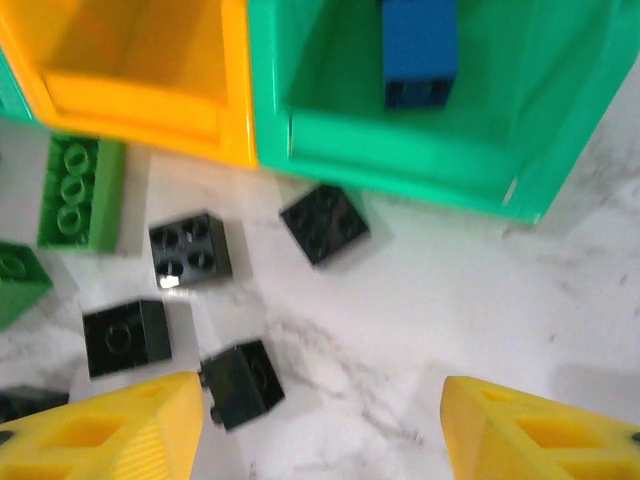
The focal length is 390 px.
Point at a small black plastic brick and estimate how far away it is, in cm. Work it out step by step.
Pixel: (125, 335)
Edge pixels: (118, 306), (133, 367)
Apparent span = √((133 − 118)² + (367 − 306)²) = 63 px
Physical span ≈ 2.9 cm
Distance = focal length × physical span ÷ apparent span = 390 × 2.9 ÷ 63 = 18.0 cm
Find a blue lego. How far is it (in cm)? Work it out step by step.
Pixel: (421, 65)
Edge pixels: (383, 54), (457, 52)
Apparent span = √((457 − 383)² + (54 − 52)²) = 74 px
Physical span ≈ 3.1 cm
Distance = focal length × physical span ÷ apparent span = 390 × 3.1 ÷ 74 = 16.3 cm
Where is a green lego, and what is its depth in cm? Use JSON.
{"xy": [85, 170], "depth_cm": 20.2}
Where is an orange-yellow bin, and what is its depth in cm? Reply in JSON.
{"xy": [154, 72], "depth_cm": 22.5}
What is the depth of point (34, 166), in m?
0.23
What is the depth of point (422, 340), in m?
0.18
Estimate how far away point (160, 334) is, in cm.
19.1
